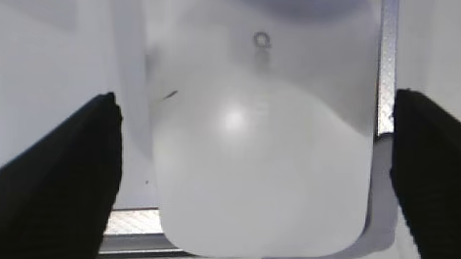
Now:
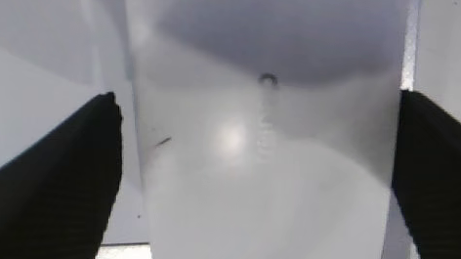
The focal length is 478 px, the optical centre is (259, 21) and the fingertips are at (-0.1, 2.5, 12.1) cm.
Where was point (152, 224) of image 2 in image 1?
[160, 182]
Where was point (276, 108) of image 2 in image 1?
[270, 65]
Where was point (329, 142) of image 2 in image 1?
[317, 93]
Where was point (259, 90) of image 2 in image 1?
[253, 49]
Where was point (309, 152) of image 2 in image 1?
[299, 107]
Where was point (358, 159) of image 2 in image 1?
[343, 114]
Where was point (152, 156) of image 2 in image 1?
[161, 110]
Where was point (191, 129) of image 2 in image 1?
[195, 85]
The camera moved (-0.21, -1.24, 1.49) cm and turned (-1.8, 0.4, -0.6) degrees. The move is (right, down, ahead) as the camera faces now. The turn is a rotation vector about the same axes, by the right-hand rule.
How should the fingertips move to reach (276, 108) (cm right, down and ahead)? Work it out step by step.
Same point in image 1: (270, 65)
Lens distortion: small
Corrected for the turn = (270, 65) rotated by (1.8, -0.4, 0.6) degrees = (266, 50)
Parallax in y = 50 - 108 = -58 px
Pixels from centre = 50 - 21 = 29 px
Depth = (focal length * move down - pixels from centre * move ahead) / parallax = (478 * (-1.24) - 29 * 1.49) / (-58) = (-592.72 - 43.21) / (-58) = -635.93 / (-58) = 11.0 cm
Right of the camera = (x - centre x) * depth / focal length = (276 - 259) * 11.0 / 478 = 0.4 cm
Down from the camera = (y - centre y) * depth / focal length = (108 - 21) * 11.0 / 478 = 2.0 cm
Offset = (right, down, depth) - fingertips = (0.4, 2.0, 11.0) - (-0.1, 2.5, 12.1) = (0.5, -0.5, -1.1) cm
If I closed now, would that point be between the fingertips? yes
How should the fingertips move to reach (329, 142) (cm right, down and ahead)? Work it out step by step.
Same point in image 1: (317, 93)
Lens distortion: small
Corrected for the turn = (317, 93) rotated by (1.8, -0.4, 0.6) degrees = (313, 78)
Parallax in y = 78 - 142 = -64 px
Pixels from centre = 78 - 21 = 57 px
Depth = (focal length * move down - pixels from centre * move ahead) / parallax = (478 * (-1.24) - 57 * 1.49) / (-64) = (-592.72 - 84.93) / (-64) = -677.65 / (-64) = 10.6 cm
Right of the camera = (x - centre x) * depth / focal length = (329 - 259) * 10.6 / 478 = 1.6 cm
Down from the camera = (y - centre y) * depth / focal length = (142 - 21) * 10.6 / 478 = 2.7 cm
Offset = (right, down, depth) - fingertips = (1.6, 2.7, 10.6) - (-0.1, 2.5, 12.1) = (1.7, 0.2, -1.5) cm
If I closed now, would that point be between the fingertips? yes
